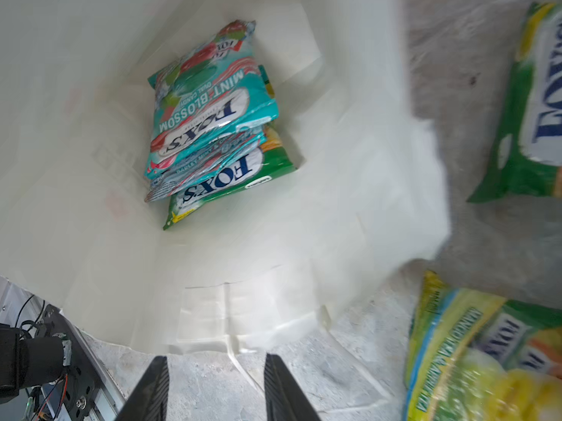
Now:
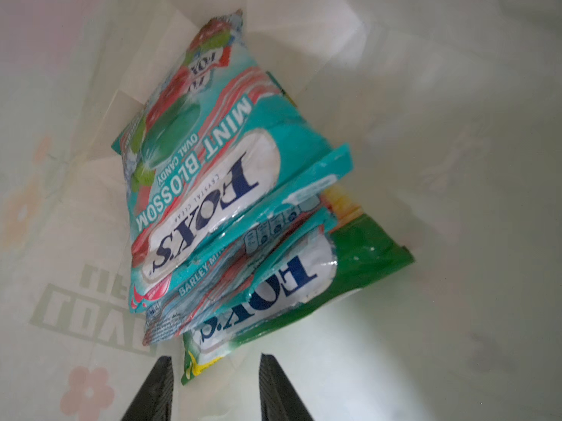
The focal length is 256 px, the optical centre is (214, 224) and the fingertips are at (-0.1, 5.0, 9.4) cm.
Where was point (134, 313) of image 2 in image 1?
[146, 178]
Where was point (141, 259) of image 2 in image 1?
[158, 148]
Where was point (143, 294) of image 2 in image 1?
[157, 163]
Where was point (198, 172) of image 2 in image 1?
[206, 103]
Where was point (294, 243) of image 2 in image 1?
[245, 147]
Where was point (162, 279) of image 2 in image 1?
[171, 155]
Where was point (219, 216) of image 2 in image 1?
[212, 124]
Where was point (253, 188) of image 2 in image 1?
[233, 113]
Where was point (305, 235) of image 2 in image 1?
[251, 143]
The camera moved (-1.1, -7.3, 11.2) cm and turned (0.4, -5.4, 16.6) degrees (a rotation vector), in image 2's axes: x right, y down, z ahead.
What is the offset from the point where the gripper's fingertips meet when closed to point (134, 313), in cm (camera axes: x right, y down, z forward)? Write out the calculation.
In image 1: (146, 178)
Lens distortion: small, but non-square pixels can throw off triangulation
Depth by eye ≈ 17.3 cm
Right of the camera ≈ -5.4 cm
Down from the camera ≈ 5.6 cm
From the fingertips = (right, down, depth) - fingertips = (-5.4, 5.6, 17.3) - (-0.1, 5.0, 9.4) = (-5.3, 0.6, 7.9) cm
Between the fingers? no
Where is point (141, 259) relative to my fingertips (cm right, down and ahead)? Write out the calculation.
In image 1: (158, 148)
Lens distortion: small, but non-square pixels can throw off triangulation
Depth by eye ≈ 15.8 cm
Right of the camera ≈ -4.5 cm
Down from the camera ≈ 2.0 cm
From the fingertips = (right, down, depth) - fingertips = (-4.5, 2.0, 15.8) - (-0.1, 5.0, 9.4) = (-4.4, -3.0, 6.4) cm
Between the fingers? no
